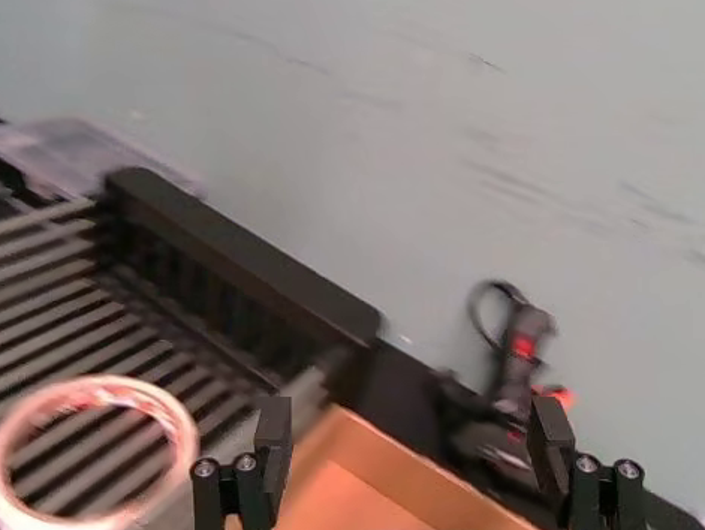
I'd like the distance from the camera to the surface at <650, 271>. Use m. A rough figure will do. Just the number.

0.32

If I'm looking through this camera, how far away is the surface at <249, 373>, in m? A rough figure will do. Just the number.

0.37

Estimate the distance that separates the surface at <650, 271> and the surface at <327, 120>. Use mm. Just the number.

230

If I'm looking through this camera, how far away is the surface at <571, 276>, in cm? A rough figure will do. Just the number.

35

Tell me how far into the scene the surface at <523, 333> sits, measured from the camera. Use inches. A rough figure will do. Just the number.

14

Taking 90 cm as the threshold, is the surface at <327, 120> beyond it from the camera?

no

